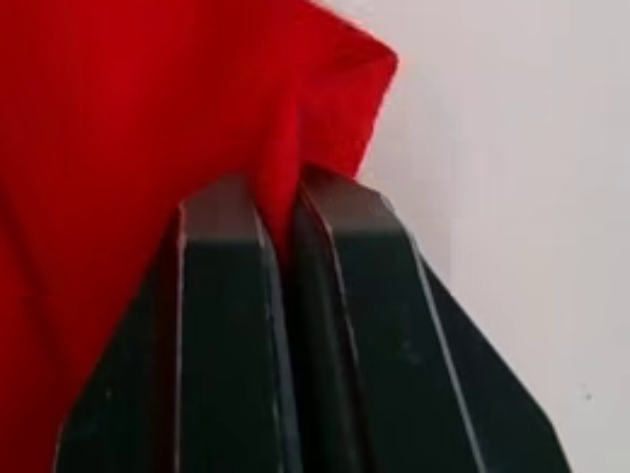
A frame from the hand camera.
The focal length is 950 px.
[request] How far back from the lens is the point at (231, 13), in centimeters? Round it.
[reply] 11 centimeters
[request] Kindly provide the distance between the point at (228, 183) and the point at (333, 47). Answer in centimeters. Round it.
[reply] 3 centimeters
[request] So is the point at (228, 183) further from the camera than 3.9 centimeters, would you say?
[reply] Yes
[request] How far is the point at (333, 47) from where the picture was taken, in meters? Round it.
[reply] 0.11 meters
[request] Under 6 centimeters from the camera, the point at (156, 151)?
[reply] No
